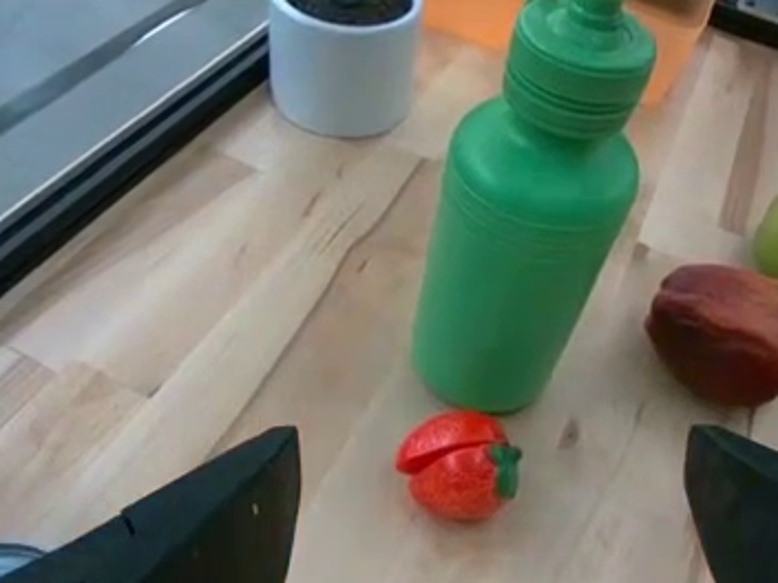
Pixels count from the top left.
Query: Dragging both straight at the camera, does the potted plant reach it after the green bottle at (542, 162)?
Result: yes
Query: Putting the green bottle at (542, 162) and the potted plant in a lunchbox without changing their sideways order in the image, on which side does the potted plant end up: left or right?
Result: left
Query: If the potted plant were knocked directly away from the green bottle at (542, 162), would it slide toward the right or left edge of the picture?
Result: left
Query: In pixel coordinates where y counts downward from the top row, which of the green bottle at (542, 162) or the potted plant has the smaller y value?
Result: the potted plant
